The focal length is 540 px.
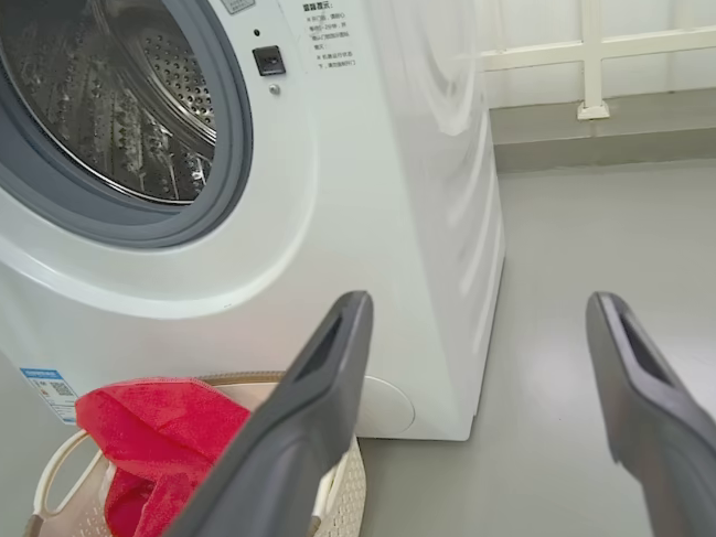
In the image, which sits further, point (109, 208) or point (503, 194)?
point (503, 194)

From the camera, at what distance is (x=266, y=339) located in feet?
2.01

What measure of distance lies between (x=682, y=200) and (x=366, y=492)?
763mm

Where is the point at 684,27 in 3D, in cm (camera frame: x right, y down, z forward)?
(70.7, -52.9, 104.6)

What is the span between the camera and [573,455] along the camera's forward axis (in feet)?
1.97

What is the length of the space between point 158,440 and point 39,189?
290 millimetres

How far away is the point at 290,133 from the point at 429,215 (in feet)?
0.47

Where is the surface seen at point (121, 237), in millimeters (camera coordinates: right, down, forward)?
(-243, -35, 617)

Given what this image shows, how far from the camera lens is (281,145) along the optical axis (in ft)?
1.59

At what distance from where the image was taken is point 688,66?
114.4cm

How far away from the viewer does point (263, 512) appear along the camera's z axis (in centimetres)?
6.8

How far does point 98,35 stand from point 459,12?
1.557ft

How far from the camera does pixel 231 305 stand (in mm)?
600

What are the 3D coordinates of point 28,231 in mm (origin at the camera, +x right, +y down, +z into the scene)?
(-354, -43, 655)

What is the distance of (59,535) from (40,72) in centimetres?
48.4

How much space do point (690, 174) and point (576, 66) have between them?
368 mm

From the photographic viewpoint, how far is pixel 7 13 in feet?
1.96

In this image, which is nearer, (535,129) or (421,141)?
(421,141)

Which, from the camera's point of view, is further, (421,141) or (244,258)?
(244,258)

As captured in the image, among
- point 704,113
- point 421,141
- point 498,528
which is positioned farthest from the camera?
point 704,113

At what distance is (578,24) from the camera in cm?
110.7

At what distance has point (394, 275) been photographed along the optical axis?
50.7 cm

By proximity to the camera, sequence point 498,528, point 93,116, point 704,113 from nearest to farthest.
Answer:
point 498,528, point 93,116, point 704,113
